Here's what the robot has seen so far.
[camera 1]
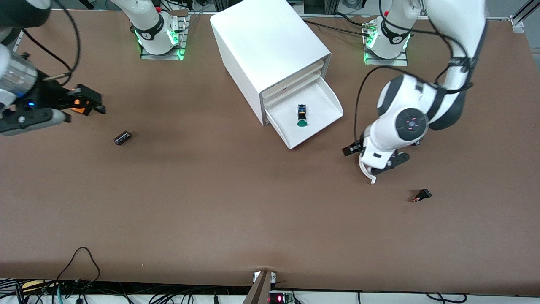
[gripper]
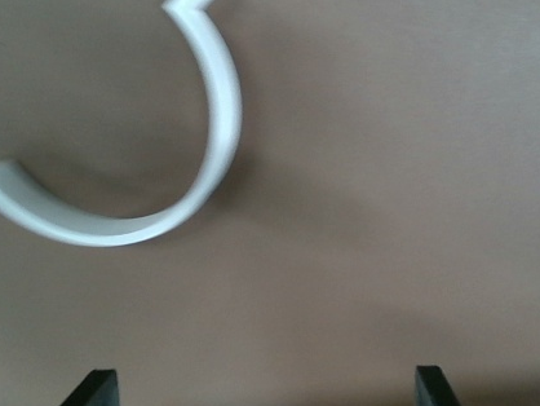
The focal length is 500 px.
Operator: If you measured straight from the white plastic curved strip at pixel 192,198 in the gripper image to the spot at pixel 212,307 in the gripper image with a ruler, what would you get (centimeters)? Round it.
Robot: Around 8 cm, point to point.
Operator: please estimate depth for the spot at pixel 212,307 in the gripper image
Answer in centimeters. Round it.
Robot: I'd say 33 cm.
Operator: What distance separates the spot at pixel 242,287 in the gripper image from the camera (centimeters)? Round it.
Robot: Its depth is about 32 cm.
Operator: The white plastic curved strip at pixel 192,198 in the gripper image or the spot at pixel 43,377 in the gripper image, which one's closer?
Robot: The white plastic curved strip at pixel 192,198 in the gripper image.
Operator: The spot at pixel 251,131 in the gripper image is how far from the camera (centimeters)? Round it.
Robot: The camera is 28 cm from the spot at pixel 251,131 in the gripper image.
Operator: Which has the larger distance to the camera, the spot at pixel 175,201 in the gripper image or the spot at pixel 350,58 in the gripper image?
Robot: The spot at pixel 175,201 in the gripper image is farther.
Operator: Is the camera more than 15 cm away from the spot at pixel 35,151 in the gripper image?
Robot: Yes.
